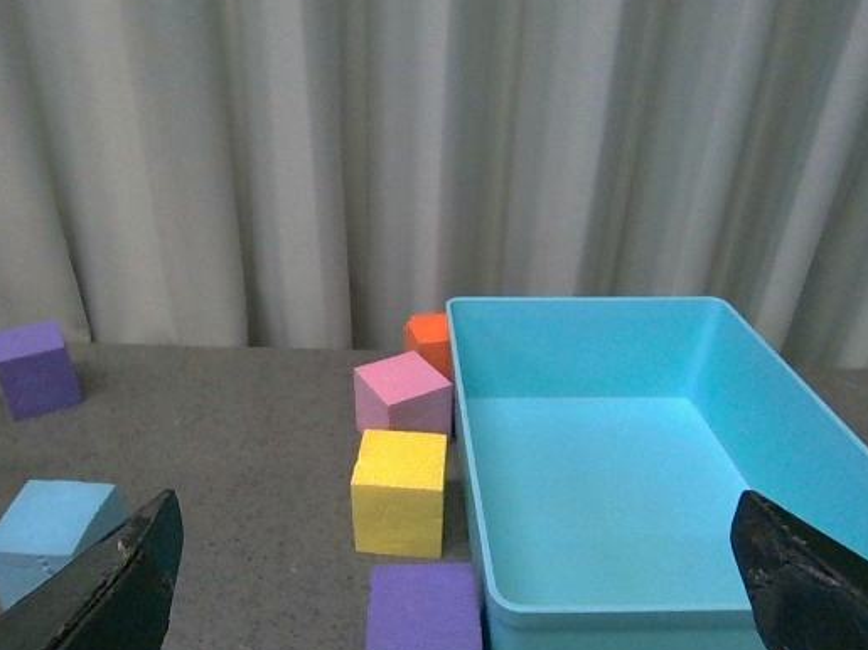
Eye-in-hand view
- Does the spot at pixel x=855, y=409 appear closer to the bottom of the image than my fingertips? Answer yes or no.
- No.
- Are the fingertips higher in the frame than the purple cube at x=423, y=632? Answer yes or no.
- Yes.
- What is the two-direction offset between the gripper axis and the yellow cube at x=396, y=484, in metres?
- The gripper should go 0.004 m left and 0.215 m down.
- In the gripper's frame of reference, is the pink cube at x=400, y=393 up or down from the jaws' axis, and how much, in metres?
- The up/down offset of the pink cube at x=400, y=393 from the tool axis, in gripper coordinates, is 0.217 m down.
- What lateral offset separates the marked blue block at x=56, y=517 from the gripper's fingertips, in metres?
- Just about 0.215 m left.
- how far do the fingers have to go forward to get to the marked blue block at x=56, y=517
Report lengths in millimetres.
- 232 mm more.
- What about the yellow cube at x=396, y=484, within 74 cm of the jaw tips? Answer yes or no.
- yes
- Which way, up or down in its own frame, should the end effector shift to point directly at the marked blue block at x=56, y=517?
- Move down.
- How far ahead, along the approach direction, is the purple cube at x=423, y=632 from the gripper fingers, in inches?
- About 5.9 in along the axis.
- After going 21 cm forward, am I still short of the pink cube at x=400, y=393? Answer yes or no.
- yes
